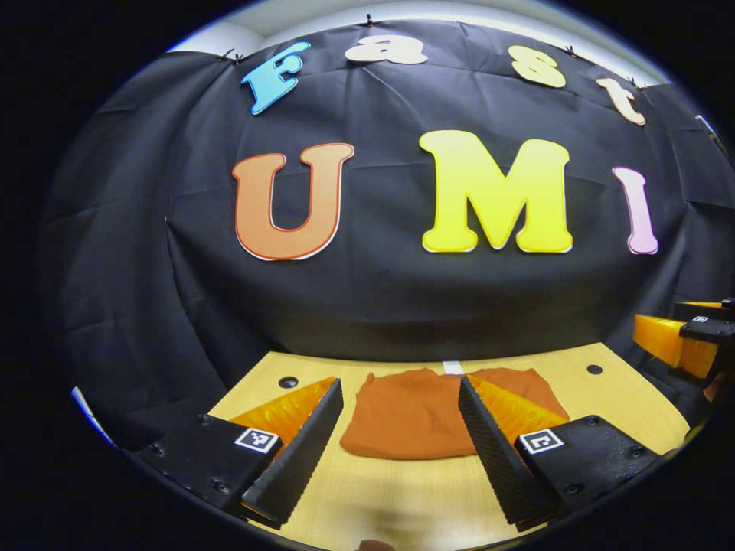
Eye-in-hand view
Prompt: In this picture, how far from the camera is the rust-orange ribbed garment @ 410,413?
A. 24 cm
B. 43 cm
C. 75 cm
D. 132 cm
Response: B

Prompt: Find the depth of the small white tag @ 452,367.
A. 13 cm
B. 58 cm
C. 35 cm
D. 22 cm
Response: B

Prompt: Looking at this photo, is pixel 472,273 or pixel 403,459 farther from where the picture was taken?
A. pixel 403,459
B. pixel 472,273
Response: B

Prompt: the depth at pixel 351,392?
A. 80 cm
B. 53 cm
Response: B

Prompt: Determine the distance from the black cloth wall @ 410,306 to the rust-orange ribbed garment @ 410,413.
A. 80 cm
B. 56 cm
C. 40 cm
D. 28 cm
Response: D

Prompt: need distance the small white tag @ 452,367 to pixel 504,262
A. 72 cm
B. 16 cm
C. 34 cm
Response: C

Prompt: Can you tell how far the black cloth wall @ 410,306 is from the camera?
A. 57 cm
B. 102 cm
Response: A

